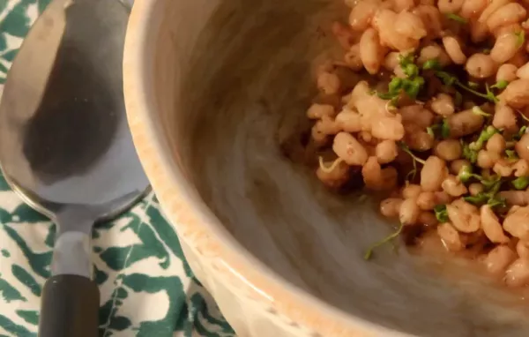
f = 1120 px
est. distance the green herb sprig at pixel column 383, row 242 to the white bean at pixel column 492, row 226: 3.8 centimeters
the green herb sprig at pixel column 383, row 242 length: 1.5 centimeters
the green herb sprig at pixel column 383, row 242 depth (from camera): 34.7 centimeters
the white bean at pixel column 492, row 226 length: 1.2 centimeters
